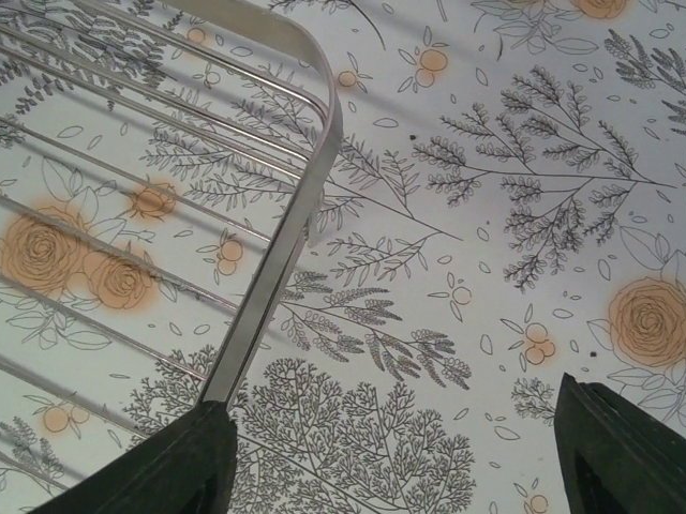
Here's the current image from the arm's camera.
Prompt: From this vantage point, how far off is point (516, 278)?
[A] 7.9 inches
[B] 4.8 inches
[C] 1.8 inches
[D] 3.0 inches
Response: [A] 7.9 inches

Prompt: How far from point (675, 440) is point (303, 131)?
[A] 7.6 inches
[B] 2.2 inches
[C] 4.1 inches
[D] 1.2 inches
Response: [A] 7.6 inches

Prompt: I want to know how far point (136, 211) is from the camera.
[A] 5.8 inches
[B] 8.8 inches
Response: [B] 8.8 inches

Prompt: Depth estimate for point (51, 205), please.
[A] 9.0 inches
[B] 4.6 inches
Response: [A] 9.0 inches

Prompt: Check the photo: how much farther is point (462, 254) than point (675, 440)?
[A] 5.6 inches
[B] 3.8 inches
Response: [A] 5.6 inches

